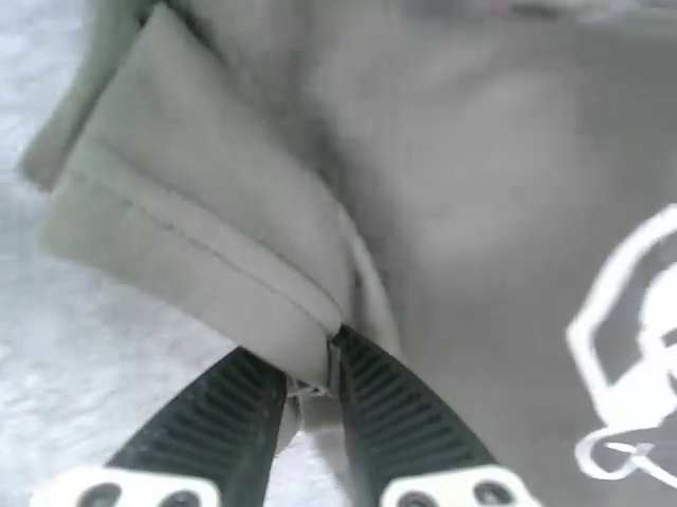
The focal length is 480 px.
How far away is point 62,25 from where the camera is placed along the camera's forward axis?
4.78 inches

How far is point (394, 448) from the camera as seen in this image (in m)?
0.087

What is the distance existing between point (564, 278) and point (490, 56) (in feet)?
0.227

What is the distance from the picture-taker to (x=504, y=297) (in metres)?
0.148

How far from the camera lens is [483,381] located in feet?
0.524

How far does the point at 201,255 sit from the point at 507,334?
100mm

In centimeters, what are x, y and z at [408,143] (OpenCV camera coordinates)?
(1.6, -3.1, 13.1)

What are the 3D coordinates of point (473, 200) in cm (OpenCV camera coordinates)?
(3.6, -1.6, 13.7)

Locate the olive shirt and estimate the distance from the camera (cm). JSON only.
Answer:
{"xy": [476, 211], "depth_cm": 13.9}

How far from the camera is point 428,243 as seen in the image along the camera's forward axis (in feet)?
0.468

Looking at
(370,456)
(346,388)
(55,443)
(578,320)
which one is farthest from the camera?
(55,443)

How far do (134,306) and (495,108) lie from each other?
0.128 meters

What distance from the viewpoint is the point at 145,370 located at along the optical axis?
0.170 meters

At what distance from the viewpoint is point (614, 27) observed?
12.0 cm

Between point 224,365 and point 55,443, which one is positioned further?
point 55,443

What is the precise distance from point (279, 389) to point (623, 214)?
108mm

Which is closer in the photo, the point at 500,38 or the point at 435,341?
the point at 500,38

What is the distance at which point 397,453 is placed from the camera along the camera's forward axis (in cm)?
8.6
